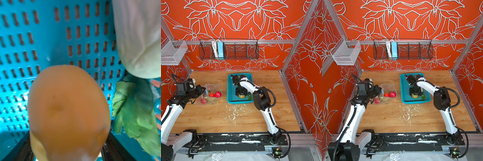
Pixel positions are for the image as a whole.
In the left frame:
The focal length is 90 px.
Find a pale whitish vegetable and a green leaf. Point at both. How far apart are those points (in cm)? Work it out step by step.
Pale whitish vegetable: at (151, 38), depth ≈ 5.2 cm
Green leaf: at (138, 108), depth ≈ 9.0 cm
Difference in the image plane ≈ 5.4 cm
Depth difference = 9.0 - 5.2 = 3.8 cm
Distance = sqrt(difference in the image plane^2 + depth difference^2) = sqrt(5.4^2 + 3.8^2) = 6.6 cm
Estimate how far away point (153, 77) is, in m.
0.070
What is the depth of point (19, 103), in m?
0.116
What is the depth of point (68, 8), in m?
0.080
